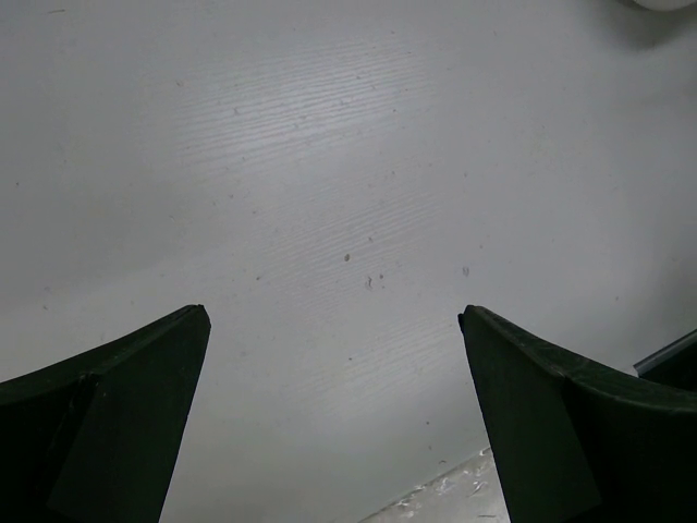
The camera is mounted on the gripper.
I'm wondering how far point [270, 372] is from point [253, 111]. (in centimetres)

The distance is about 19.4 cm.

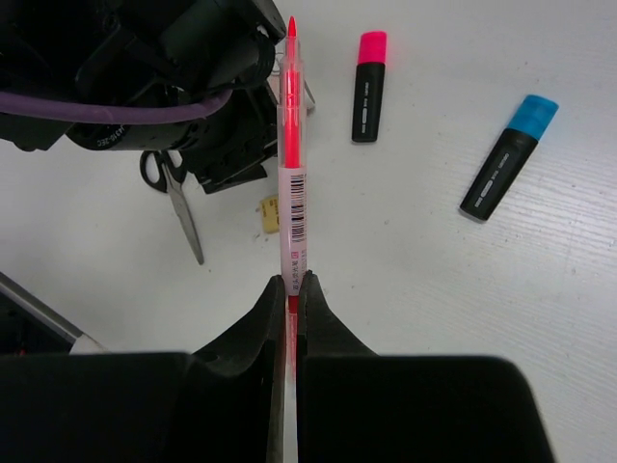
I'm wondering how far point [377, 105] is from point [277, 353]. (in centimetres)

The distance is about 31.5 cm.

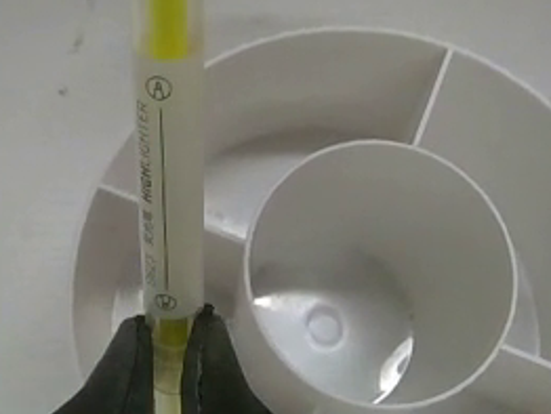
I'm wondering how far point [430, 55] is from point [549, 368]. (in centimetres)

The distance is about 9.0 cm.

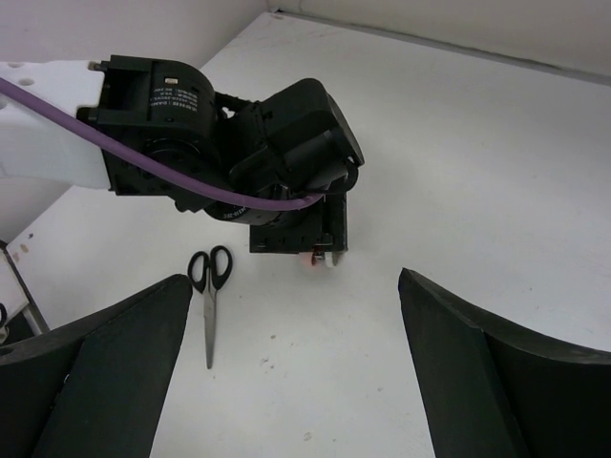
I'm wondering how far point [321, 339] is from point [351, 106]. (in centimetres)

The distance is about 35.6 cm.

